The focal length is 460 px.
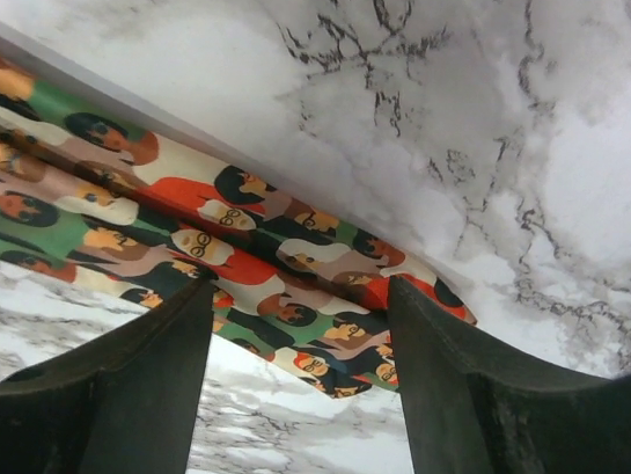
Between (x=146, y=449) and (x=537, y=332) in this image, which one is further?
(x=537, y=332)

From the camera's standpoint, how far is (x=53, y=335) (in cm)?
18.1

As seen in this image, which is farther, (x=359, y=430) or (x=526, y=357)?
(x=359, y=430)

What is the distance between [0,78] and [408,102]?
97 mm

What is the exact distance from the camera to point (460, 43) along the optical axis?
0.11 m

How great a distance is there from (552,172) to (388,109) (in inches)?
2.29

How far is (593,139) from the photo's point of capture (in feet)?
0.43

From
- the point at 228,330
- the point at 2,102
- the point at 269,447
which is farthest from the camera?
the point at 269,447

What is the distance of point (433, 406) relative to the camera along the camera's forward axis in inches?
3.53

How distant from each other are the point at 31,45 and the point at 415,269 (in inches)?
5.02

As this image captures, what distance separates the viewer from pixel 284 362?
0.592 feet

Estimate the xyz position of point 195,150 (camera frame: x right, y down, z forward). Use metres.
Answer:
(-0.032, -0.023, 0.120)

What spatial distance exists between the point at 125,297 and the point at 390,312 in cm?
8.8

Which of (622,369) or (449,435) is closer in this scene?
(449,435)

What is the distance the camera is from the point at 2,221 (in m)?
0.12

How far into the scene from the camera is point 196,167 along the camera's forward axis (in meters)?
0.12

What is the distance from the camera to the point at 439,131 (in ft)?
0.41

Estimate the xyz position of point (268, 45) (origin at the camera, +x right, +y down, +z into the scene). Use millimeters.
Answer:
(-11, -45, 106)

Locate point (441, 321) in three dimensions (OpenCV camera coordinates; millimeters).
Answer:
(28, 19, 101)

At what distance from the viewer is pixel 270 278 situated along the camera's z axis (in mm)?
146

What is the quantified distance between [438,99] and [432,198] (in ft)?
0.11

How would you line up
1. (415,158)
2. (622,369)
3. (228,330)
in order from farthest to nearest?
(622,369) > (228,330) > (415,158)

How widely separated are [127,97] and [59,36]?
0.02m
